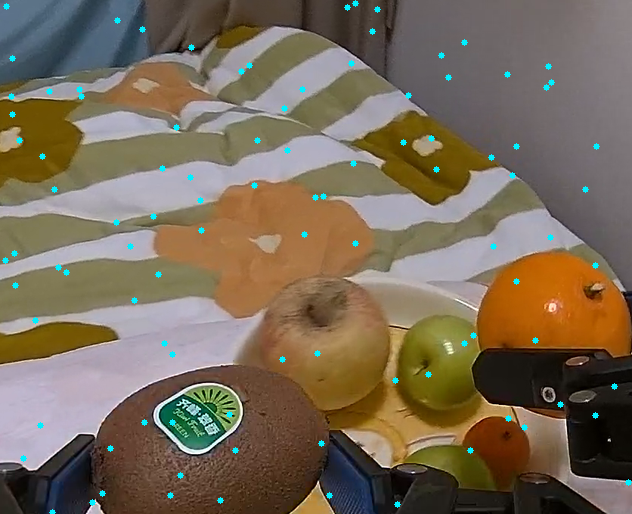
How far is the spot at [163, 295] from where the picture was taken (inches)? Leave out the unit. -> 24.6
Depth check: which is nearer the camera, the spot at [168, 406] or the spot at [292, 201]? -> spot at [168, 406]
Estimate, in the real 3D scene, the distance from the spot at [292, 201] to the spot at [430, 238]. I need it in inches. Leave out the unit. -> 7.7
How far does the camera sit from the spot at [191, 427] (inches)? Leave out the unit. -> 4.8
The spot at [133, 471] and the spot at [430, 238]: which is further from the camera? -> spot at [430, 238]
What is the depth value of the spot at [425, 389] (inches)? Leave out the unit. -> 11.9
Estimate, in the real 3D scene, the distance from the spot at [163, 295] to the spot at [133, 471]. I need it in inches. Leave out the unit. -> 20.8
